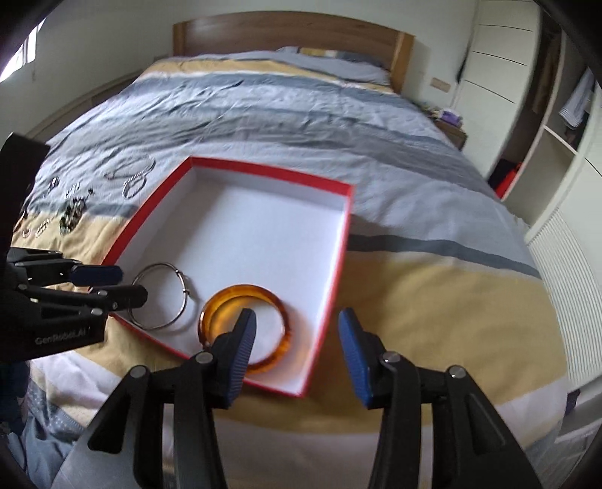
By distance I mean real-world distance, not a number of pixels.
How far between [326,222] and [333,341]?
13.1cm

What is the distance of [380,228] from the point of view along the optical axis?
0.252 m

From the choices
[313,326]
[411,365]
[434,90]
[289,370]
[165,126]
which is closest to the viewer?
[411,365]

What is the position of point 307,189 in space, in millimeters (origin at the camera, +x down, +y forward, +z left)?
(-71, 251, -11)

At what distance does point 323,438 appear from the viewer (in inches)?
4.81

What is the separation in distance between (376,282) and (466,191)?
1.086ft

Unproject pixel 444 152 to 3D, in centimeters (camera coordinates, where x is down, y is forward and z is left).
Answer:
(-26.3, 47.5, -38.6)

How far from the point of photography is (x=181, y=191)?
25.4 centimetres

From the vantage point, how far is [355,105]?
0.644m

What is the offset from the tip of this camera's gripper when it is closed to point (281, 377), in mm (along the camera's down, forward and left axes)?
(56, 25, 13)

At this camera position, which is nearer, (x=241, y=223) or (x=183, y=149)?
(x=241, y=223)

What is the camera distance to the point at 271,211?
0.255 m

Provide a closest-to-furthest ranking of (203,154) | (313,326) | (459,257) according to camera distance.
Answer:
(313,326), (459,257), (203,154)

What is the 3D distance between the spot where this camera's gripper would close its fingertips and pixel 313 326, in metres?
0.059

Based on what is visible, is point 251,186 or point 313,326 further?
point 251,186

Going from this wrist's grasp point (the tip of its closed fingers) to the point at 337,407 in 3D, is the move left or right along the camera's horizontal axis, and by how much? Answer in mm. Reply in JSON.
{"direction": "right", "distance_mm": 28}

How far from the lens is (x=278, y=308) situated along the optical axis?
0.183 meters

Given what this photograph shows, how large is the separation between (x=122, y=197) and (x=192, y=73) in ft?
4.143

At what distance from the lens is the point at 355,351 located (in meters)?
0.081

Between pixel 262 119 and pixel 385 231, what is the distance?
38.2 cm

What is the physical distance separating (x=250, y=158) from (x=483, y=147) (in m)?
1.541

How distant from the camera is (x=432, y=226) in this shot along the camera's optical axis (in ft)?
0.859

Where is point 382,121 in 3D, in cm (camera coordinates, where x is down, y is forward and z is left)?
(-38.6, 56.7, -24.8)

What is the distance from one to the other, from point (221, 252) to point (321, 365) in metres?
0.141

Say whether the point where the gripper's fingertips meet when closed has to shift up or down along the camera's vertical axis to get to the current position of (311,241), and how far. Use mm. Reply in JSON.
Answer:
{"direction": "up", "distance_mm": 48}

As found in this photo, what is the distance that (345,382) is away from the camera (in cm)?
15.2

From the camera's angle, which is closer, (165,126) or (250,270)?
(250,270)
